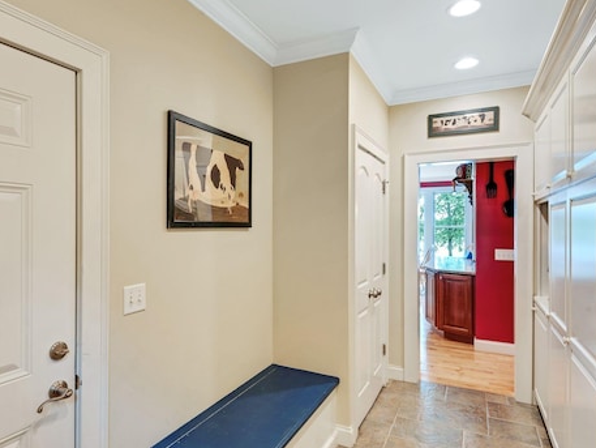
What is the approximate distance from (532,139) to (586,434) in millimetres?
2310

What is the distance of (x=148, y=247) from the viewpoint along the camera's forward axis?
1635 millimetres

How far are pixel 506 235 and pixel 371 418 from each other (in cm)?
276

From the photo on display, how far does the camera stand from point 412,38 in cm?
259

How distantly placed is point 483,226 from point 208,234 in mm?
3702

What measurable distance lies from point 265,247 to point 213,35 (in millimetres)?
1339

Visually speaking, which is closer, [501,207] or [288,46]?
[288,46]

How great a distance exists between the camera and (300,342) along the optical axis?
2645 mm

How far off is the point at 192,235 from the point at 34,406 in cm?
96

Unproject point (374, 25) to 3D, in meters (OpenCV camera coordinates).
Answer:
(0.47, -1.23, 2.41)

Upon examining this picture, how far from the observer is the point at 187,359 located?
1867 millimetres

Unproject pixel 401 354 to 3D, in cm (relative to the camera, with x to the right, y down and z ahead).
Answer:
(95, 123, 364)

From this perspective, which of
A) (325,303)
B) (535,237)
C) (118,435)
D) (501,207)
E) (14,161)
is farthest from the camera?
(501,207)

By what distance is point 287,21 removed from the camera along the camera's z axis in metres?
2.32

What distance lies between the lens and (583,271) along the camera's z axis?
1.69 meters

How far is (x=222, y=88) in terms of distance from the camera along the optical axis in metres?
2.16

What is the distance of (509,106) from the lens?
332 cm

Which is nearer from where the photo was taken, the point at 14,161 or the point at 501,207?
the point at 14,161

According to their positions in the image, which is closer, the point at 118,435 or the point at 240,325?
the point at 118,435

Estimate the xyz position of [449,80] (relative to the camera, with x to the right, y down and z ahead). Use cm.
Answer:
(127, -122, 335)

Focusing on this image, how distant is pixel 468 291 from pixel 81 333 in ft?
14.9

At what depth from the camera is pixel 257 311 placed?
2521 mm

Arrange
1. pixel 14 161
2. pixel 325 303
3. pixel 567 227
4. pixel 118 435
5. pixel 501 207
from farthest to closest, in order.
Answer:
1. pixel 501 207
2. pixel 325 303
3. pixel 567 227
4. pixel 118 435
5. pixel 14 161
